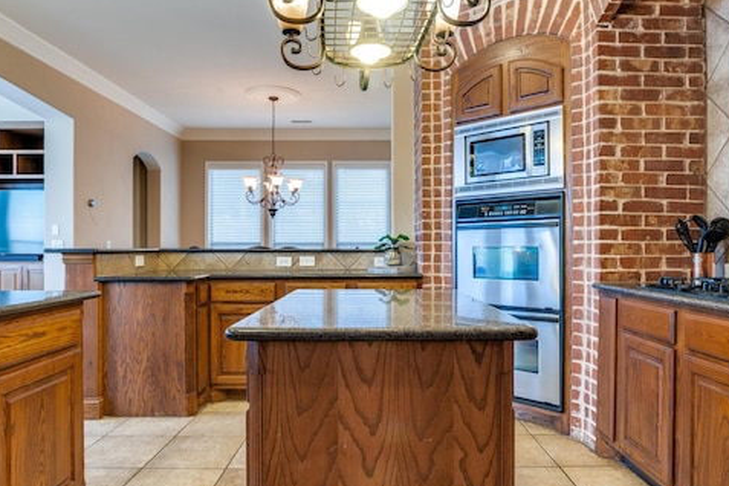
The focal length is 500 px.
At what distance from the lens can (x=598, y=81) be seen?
2492 millimetres

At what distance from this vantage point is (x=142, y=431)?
115 inches

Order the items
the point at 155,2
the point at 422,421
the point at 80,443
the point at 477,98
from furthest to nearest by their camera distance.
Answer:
the point at 155,2 > the point at 477,98 > the point at 80,443 > the point at 422,421

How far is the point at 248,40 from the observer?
4.28 m

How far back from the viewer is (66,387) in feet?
6.10

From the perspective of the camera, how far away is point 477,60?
3040 mm

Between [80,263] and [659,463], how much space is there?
329 centimetres

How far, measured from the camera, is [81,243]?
4.98 meters

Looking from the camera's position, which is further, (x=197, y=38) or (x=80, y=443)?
(x=197, y=38)

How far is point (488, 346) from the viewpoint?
1226 millimetres

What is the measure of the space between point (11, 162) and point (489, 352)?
20.3ft

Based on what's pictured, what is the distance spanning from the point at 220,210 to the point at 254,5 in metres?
4.56

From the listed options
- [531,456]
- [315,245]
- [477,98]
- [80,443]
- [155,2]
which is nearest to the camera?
[80,443]

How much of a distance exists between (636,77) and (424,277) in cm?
167

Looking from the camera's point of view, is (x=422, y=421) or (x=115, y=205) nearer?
(x=422, y=421)

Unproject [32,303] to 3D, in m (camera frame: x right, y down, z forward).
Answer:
(-1.08, 0.20, 1.68)

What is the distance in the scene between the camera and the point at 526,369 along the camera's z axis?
9.51 ft

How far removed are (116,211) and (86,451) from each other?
3639 millimetres

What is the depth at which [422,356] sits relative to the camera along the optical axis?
1.24 metres

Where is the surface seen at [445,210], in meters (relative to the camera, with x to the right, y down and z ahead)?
(0.53, -0.21, 3.26)

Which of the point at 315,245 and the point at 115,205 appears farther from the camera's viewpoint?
the point at 315,245

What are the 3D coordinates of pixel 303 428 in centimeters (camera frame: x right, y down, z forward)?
(-15, 46, 124)

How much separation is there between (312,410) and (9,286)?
539cm
